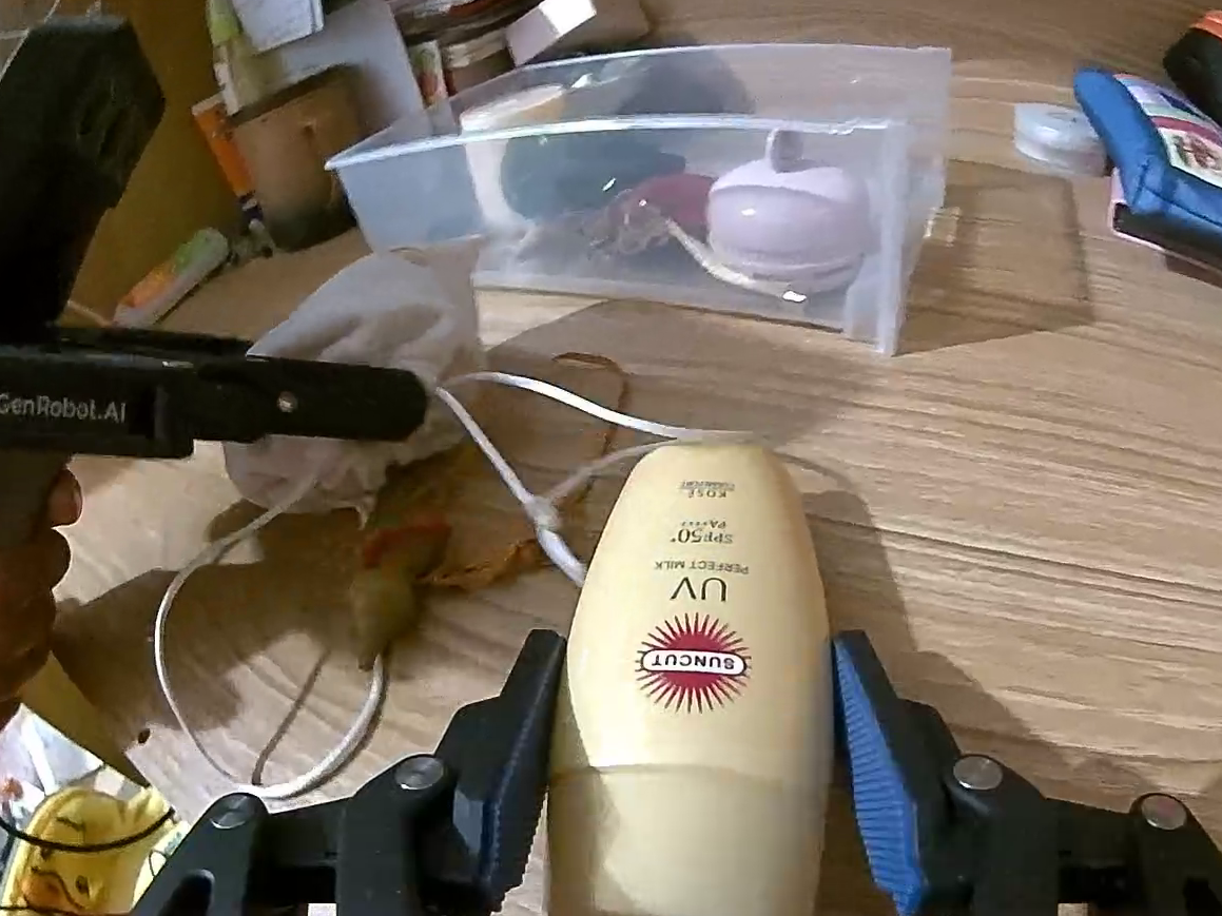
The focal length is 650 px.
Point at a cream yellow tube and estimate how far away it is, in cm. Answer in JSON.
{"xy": [693, 722], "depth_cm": 8.6}
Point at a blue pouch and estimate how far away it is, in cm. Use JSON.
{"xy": [1197, 194], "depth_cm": 18.4}
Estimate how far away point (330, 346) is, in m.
0.146
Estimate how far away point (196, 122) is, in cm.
35.9
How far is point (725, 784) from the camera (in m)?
0.080
